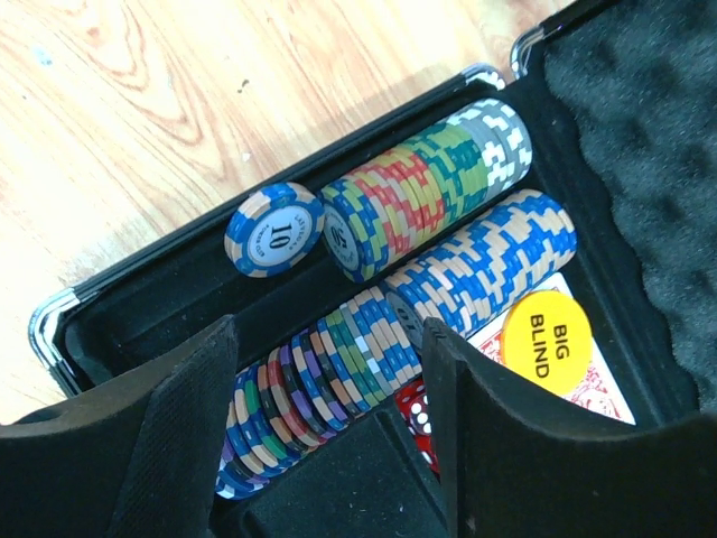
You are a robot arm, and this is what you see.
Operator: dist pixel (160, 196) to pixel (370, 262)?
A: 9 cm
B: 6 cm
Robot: A
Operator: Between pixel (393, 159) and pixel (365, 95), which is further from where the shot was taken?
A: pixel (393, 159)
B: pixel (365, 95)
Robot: B
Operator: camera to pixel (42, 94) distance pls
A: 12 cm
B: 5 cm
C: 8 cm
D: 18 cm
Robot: D
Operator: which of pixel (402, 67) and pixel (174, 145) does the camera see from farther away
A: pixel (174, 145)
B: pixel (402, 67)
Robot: B
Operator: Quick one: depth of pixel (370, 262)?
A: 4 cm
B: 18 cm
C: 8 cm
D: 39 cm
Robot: B
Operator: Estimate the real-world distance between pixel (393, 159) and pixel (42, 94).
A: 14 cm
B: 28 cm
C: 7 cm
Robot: A
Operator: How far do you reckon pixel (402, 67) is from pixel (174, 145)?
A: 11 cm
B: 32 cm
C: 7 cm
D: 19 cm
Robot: A
